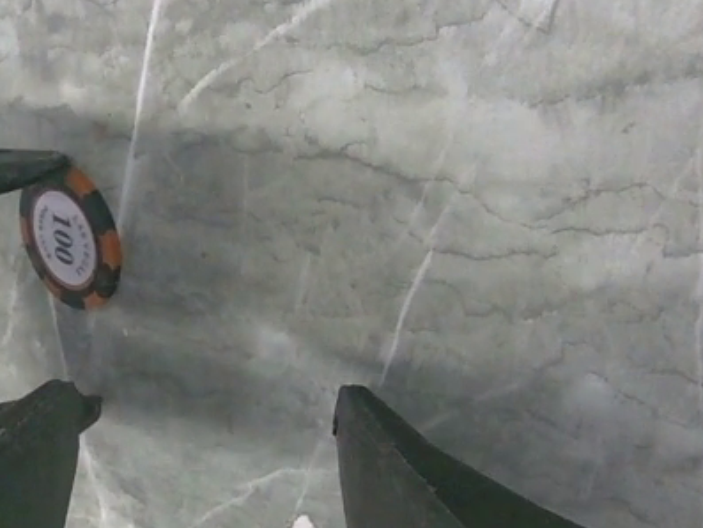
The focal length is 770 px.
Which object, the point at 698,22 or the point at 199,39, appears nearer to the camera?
the point at 698,22

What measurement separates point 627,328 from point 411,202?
0.040 meters

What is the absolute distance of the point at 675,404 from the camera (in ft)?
0.404

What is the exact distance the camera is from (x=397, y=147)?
13.7 centimetres

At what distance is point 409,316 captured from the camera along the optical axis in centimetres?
14.5

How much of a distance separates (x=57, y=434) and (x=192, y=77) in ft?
0.254

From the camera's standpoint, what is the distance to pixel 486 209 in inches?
5.15

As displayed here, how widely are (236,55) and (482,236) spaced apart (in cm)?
5.9

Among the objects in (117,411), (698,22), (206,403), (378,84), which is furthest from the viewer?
(117,411)

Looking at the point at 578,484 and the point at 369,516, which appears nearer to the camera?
the point at 369,516

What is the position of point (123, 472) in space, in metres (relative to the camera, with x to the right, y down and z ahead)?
(-0.068, 0.062, 0.219)

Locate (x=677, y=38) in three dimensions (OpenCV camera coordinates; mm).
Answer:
(42, -29, 109)

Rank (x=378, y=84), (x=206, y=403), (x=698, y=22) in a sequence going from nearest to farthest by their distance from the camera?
(x=698, y=22) < (x=378, y=84) < (x=206, y=403)

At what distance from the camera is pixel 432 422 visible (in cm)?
14.9

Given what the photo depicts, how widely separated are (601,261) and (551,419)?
2.9 cm

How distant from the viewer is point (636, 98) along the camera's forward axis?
4.48 inches

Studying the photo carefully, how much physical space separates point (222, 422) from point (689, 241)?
11.3 cm

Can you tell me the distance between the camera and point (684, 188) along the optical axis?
0.114 m

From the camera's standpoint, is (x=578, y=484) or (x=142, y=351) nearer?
(x=578, y=484)

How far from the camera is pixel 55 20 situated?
17.7cm

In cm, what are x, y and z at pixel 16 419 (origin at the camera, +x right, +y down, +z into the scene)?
(-5.2, 2.4, 11.1)

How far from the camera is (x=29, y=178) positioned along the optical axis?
0.572 ft

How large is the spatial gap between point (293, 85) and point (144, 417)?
0.106 metres
